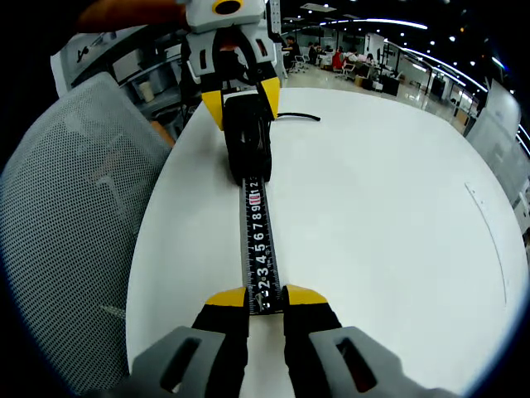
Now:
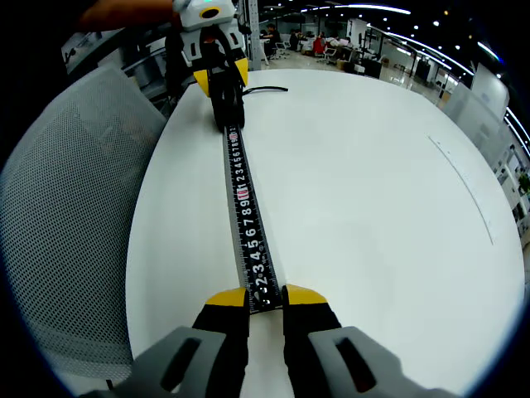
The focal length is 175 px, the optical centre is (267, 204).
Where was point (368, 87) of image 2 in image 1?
[401, 116]
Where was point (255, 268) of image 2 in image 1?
moved
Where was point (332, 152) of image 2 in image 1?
[377, 228]
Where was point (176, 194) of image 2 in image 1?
[176, 279]
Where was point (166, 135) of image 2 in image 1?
[167, 174]
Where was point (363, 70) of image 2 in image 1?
[380, 87]
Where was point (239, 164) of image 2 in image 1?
[260, 254]
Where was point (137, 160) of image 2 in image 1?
[129, 207]
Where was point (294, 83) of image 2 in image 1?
[323, 109]
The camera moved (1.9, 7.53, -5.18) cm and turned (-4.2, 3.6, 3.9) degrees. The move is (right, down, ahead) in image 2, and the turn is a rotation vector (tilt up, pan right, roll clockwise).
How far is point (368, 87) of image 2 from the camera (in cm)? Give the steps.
In image 1: (401, 116)
Lens distortion: too large to triangulate
Depth by eye ~ 42.2 cm
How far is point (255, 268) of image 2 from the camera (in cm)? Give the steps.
In image 1: it moved, so can't triangulate
Depth by eye ~ 12.2 cm
